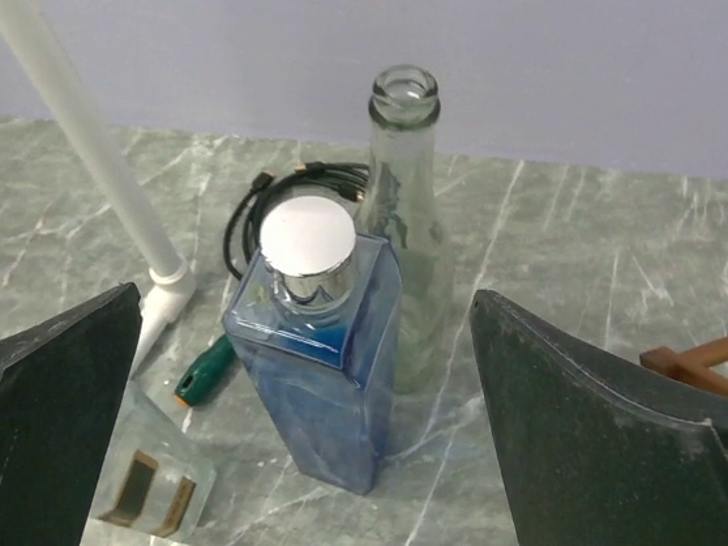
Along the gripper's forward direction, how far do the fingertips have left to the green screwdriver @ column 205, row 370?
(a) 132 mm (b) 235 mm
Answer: a
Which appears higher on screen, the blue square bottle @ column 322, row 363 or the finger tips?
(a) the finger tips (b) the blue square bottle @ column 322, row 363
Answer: a
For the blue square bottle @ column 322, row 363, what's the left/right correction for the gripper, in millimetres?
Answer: 5 mm right
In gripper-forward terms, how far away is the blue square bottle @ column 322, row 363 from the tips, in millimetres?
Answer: 16 mm
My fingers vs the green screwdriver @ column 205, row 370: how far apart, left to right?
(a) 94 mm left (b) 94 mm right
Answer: a
